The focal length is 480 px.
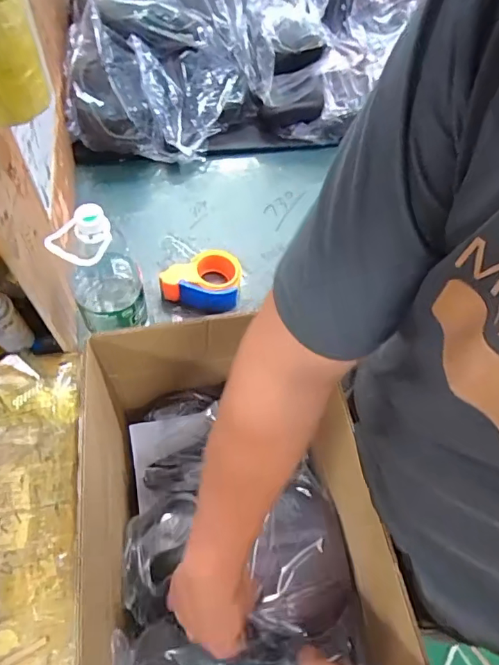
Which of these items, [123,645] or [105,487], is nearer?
[123,645]

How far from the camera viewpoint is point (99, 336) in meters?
0.609

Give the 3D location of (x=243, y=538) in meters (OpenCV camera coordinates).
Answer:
(-0.006, 0.186, 0.438)

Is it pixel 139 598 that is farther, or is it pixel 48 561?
pixel 139 598

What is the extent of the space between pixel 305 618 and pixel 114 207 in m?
0.785

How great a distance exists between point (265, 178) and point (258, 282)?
0.272 m

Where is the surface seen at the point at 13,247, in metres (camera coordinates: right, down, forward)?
(-0.270, -0.098, 0.538)

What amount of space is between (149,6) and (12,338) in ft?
2.403

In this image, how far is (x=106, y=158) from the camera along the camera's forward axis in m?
1.012

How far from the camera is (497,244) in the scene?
0.212 m

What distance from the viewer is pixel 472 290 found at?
237 millimetres

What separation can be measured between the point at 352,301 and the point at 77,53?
0.905 metres

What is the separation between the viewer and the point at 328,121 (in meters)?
1.019

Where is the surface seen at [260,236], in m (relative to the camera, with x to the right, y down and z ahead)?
(0.021, -0.191, 0.950)

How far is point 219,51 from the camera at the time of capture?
1007 mm

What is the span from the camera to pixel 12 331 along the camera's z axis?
704mm

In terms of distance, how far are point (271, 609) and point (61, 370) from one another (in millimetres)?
434

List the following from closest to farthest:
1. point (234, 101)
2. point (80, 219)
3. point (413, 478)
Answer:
point (413, 478) < point (80, 219) < point (234, 101)

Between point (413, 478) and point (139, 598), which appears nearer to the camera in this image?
point (413, 478)

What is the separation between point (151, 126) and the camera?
3.226 feet

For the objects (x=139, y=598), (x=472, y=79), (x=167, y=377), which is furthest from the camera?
(x=167, y=377)

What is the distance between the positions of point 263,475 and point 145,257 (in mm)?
617

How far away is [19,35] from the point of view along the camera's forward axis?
36.5 centimetres
